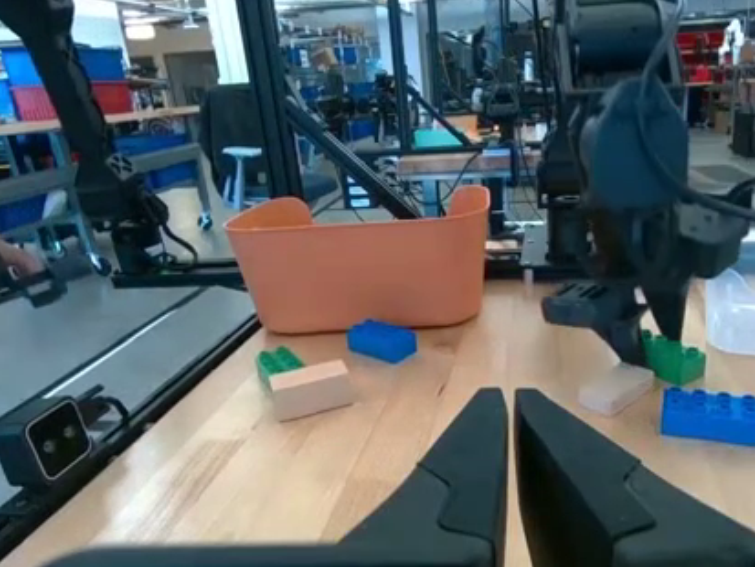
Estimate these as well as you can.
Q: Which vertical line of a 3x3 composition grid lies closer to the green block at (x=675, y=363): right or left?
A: Right.
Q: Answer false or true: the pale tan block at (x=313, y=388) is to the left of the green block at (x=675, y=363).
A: True.
